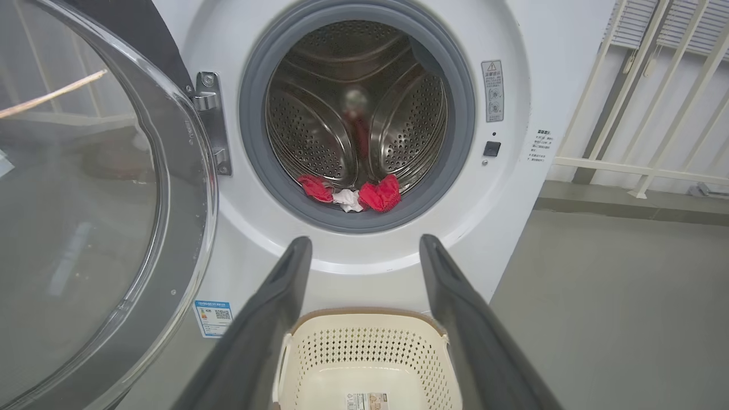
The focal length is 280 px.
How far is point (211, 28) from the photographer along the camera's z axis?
1.081 ft

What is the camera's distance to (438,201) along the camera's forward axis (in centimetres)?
47.5

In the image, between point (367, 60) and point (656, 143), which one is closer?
point (367, 60)

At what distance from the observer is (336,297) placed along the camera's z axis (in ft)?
1.794

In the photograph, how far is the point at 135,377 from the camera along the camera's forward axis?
0.218 meters

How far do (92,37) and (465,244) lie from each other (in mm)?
516

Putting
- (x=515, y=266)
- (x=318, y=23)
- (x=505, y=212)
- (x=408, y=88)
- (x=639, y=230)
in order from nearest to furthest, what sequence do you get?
1. (x=318, y=23)
2. (x=505, y=212)
3. (x=408, y=88)
4. (x=515, y=266)
5. (x=639, y=230)

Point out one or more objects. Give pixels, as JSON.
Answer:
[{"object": "washing machine door", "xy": [85, 216]}]

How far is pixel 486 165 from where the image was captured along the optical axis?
0.443 m

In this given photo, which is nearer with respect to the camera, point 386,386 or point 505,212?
point 505,212

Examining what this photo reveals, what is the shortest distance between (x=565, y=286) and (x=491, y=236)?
2.110ft

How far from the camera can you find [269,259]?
48.9 cm

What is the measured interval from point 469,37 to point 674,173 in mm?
1896

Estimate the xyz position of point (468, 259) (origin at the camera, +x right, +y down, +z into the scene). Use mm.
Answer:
(190, 71, 513)

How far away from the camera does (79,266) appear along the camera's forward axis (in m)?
0.242

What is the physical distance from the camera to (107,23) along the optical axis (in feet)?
0.682

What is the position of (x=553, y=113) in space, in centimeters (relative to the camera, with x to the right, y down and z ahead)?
(26.7, -15.3, 38.6)

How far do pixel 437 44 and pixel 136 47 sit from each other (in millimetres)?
326
